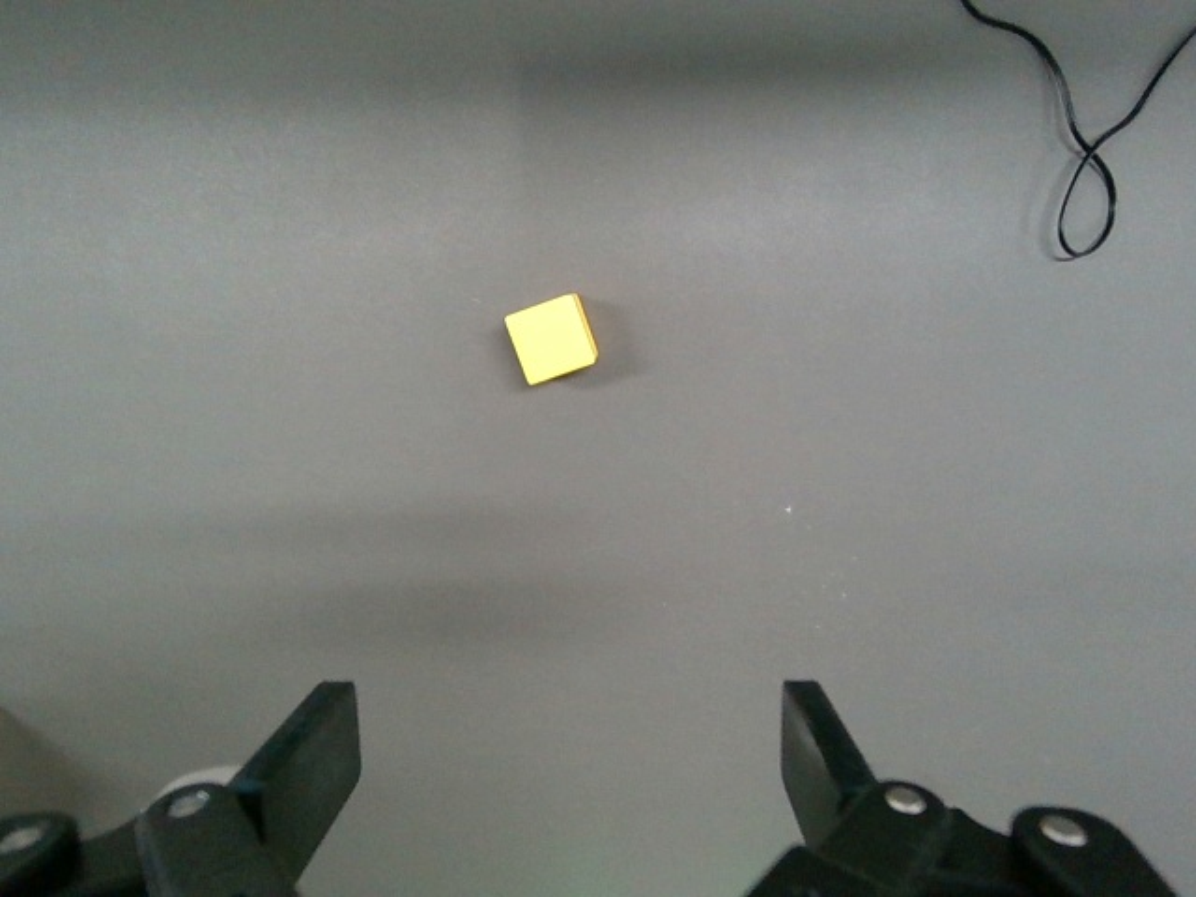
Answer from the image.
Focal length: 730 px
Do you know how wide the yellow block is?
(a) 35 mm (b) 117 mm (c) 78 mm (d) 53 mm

d

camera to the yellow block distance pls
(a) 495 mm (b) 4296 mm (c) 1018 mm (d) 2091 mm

a

